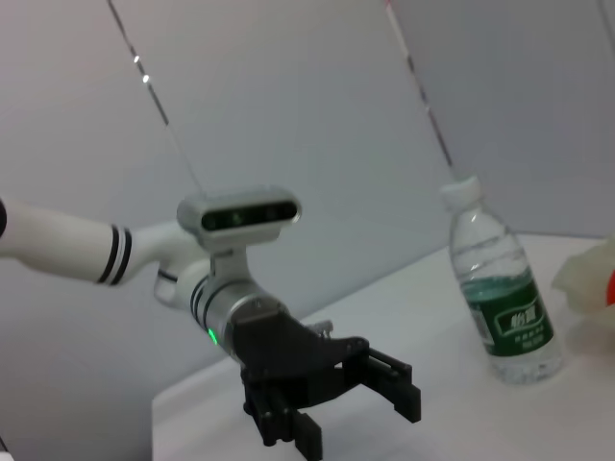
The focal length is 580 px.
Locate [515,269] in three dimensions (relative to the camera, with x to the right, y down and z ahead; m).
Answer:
(0.165, 0.031, 0.479)

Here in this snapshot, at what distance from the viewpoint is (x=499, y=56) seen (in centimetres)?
77.5

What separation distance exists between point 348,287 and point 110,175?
1.370ft

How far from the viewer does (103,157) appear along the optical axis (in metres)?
0.864

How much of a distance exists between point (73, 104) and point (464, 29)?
0.566m

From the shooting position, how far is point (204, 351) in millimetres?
926

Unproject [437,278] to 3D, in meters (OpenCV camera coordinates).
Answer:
(0.185, 0.069, 0.871)

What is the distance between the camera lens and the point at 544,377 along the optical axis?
493 mm

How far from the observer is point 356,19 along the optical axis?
949mm

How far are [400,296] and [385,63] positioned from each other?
39.0cm

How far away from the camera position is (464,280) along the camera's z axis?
1.639ft

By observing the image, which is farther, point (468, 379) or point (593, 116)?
point (593, 116)

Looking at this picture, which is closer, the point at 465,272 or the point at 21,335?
the point at 465,272

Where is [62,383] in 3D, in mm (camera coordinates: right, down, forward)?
(-371, 225, 870)

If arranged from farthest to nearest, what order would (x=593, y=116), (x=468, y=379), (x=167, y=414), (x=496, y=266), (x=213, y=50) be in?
(x=213, y=50), (x=167, y=414), (x=593, y=116), (x=468, y=379), (x=496, y=266)

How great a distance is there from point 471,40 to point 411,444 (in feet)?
1.862

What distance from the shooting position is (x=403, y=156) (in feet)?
3.252

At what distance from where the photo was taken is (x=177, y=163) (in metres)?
0.893

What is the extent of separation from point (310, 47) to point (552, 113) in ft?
1.279

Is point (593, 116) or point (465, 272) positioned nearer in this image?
point (465, 272)

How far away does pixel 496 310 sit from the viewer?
0.485 metres

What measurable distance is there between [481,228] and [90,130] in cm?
61.4

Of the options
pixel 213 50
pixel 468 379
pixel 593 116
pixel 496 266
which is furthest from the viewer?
pixel 213 50
